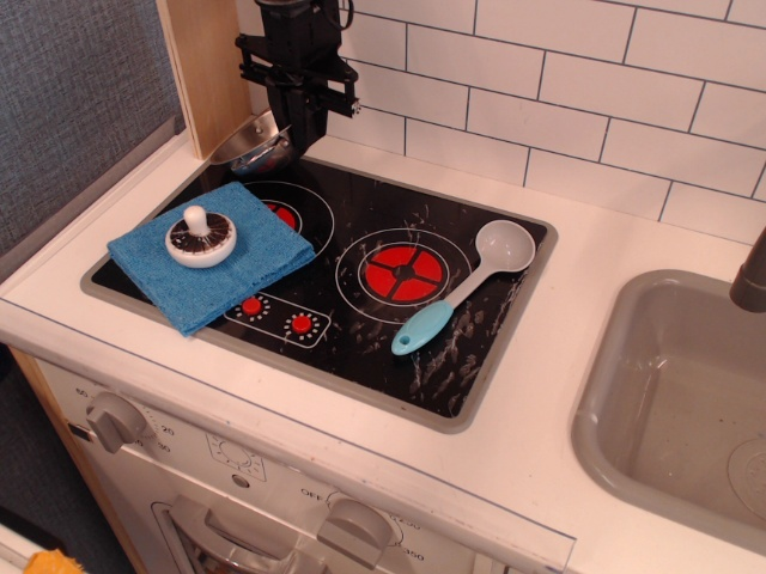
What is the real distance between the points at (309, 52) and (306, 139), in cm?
6.1
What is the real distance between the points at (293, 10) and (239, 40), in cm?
7.6
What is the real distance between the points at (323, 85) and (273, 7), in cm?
6.6
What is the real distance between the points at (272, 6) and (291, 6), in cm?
1.2
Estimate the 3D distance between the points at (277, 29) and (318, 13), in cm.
2.9
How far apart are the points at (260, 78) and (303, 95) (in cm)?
5.1
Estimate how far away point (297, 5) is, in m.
0.444
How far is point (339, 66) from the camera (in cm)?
47.5
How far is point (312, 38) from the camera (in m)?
0.474
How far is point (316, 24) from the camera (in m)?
0.471
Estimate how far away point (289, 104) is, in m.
0.512
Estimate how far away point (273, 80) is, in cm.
49.5
